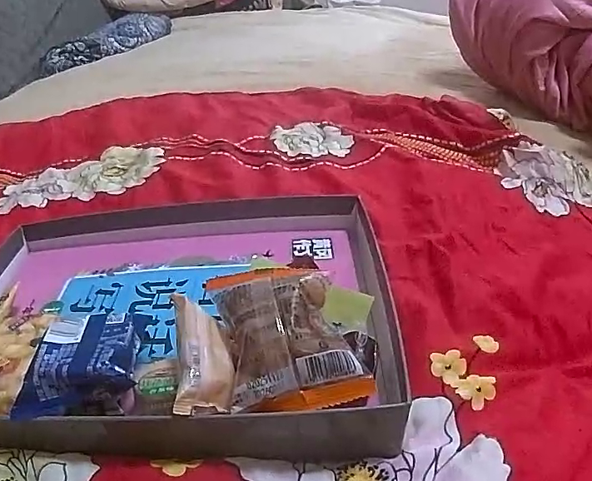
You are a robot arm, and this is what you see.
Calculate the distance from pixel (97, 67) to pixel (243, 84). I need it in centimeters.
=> Estimated: 49.0 centimeters.
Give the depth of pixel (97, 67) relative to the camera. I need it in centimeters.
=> I'd estimate 111.7 centimeters.
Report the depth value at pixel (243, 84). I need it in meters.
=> 0.844 meters from the camera.
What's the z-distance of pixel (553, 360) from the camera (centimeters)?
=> Around 30.0 centimeters.
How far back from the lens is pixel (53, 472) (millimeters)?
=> The camera is 225 millimeters from pixel (53, 472).
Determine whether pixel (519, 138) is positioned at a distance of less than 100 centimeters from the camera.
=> Yes
